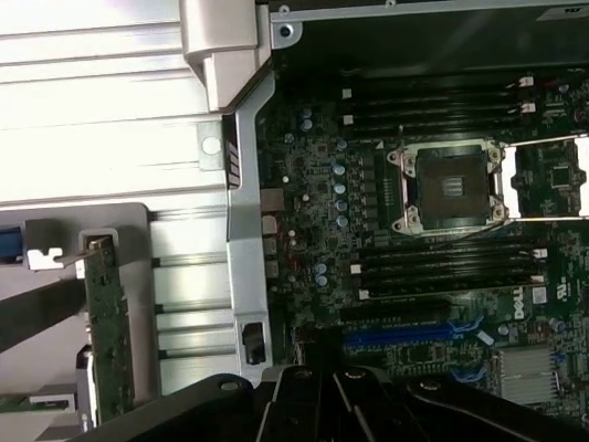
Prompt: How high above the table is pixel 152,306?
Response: 0.0 cm.

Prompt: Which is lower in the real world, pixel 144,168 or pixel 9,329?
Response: Pixel 144,168.

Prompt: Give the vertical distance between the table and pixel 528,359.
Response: 1.7 cm.

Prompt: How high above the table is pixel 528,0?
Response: 16.0 cm.

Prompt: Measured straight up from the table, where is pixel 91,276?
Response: 8.0 cm.

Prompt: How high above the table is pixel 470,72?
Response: 1.5 cm.

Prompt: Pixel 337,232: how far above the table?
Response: 1.5 cm.

